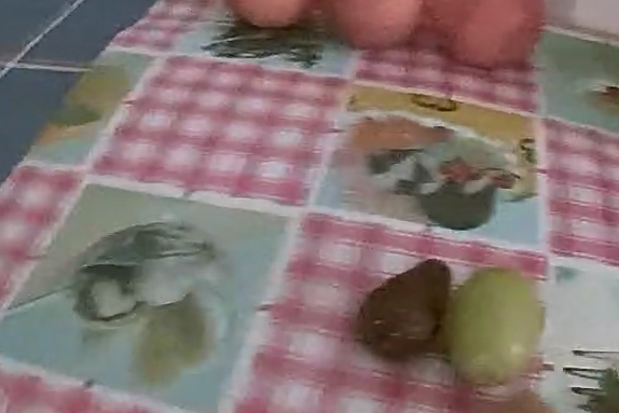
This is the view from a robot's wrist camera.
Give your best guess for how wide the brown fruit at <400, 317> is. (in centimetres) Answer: 3.4 centimetres
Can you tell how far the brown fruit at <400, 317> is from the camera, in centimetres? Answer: 26.0 centimetres
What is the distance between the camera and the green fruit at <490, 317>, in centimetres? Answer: 24.7 centimetres
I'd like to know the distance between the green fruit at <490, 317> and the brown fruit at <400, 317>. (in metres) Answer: 0.036 metres
